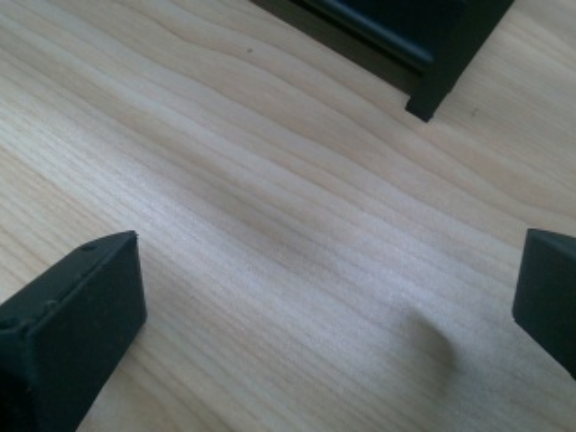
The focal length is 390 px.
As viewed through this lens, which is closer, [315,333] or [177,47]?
[315,333]

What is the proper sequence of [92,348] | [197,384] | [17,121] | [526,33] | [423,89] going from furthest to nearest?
[526,33], [423,89], [17,121], [197,384], [92,348]

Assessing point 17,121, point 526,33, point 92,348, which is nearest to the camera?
point 92,348

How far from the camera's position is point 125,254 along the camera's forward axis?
74 millimetres

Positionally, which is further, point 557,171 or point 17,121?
point 557,171

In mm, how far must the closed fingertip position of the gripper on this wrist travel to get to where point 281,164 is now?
28

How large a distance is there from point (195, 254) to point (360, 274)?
0.05 meters

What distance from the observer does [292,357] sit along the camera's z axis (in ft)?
0.32

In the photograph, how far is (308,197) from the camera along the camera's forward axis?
0.395ft

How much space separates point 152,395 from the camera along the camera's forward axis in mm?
89

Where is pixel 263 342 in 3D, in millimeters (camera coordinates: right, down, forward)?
(-6, 32, 98)

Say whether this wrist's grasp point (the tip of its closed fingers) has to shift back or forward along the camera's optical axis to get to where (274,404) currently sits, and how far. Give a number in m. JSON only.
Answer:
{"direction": "back", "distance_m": 0.020}

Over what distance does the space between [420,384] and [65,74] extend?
140 millimetres

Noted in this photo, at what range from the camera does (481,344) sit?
0.355ft

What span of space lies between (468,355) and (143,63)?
0.448ft

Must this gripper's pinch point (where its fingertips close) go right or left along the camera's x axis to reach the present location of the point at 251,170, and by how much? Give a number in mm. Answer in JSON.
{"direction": "left", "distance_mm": 21}

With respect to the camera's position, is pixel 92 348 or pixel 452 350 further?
pixel 452 350

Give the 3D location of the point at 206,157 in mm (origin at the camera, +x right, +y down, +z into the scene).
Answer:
(-25, -18, 120)

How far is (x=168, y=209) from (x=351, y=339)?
0.201ft

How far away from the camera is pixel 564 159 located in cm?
14.9

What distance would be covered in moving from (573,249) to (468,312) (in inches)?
1.77

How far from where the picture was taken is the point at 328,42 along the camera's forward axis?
0.15 meters

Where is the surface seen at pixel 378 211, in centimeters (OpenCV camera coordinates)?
(2.8, -0.1, 12.3)

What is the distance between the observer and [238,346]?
0.10 meters

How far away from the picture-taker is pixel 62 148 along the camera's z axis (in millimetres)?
113

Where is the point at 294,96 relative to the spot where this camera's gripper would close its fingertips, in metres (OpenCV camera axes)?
(-0.007, -0.049, 0.026)

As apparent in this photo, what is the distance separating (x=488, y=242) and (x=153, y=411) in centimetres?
10.7
